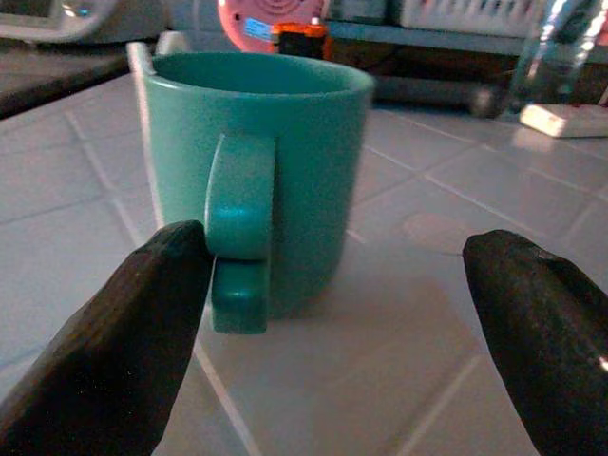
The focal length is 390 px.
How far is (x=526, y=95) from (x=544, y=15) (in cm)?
8.8

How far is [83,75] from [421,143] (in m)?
0.457

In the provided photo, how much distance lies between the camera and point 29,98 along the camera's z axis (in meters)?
0.429

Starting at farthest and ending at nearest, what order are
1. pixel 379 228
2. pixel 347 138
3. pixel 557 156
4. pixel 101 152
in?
pixel 557 156
pixel 101 152
pixel 379 228
pixel 347 138

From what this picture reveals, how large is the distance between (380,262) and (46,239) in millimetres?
167

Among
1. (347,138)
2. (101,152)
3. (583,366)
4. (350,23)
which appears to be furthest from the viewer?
(350,23)

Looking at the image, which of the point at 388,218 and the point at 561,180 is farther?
the point at 561,180

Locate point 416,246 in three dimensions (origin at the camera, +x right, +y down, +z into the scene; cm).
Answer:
(6.2, 1.3, 21.0)

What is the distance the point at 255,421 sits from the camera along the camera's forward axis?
4.66 inches

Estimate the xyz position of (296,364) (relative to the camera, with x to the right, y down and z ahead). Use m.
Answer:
(-0.003, 0.051, 0.137)

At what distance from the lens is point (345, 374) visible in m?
0.135

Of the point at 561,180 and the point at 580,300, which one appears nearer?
the point at 580,300

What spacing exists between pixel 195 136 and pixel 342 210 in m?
0.056

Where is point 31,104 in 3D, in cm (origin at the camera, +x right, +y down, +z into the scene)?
(-30.6, -13.2, 43.1)

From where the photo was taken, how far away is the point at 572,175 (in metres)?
0.326

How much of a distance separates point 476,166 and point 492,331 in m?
0.271

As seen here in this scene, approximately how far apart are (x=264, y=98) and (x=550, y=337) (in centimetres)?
7.9

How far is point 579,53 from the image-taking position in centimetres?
45.2

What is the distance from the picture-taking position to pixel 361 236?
0.703ft

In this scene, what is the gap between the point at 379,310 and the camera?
0.541ft

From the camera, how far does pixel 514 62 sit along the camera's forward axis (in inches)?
20.48

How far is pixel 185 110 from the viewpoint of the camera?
10.1 cm
